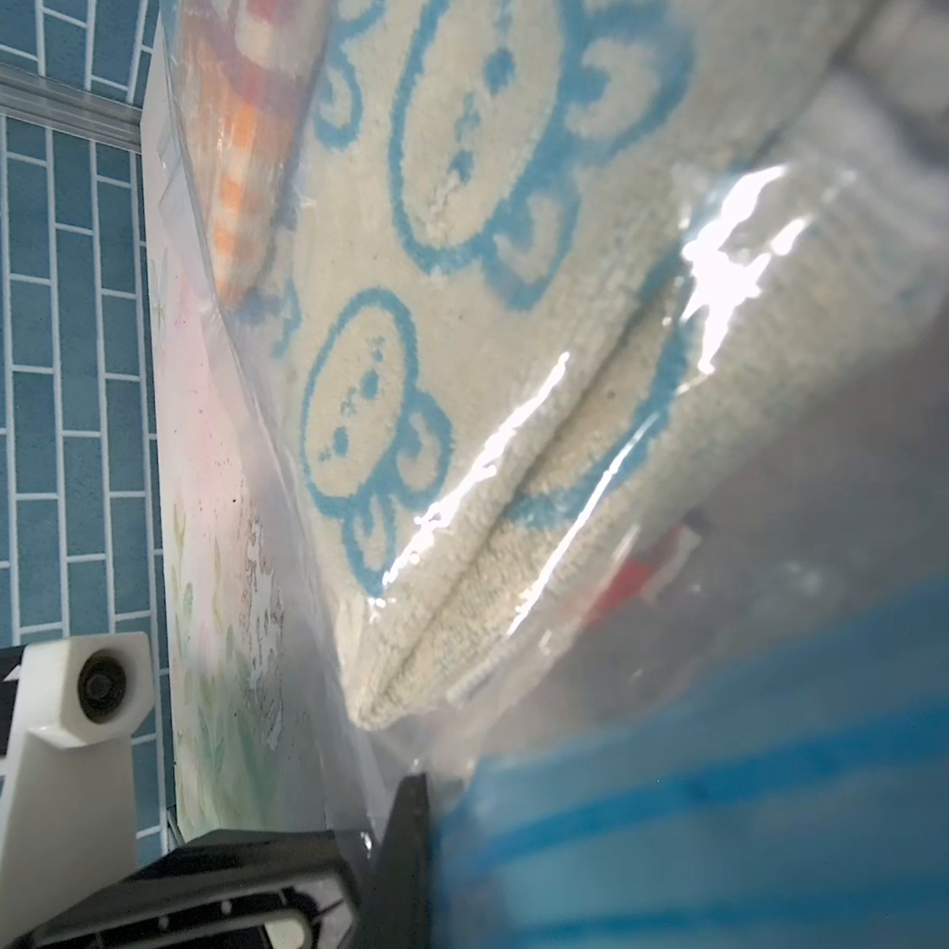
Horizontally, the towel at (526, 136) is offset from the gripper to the right.
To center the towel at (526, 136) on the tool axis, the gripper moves 18 mm to the right and 98 mm up.
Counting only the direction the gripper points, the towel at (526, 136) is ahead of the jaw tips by 47 mm.
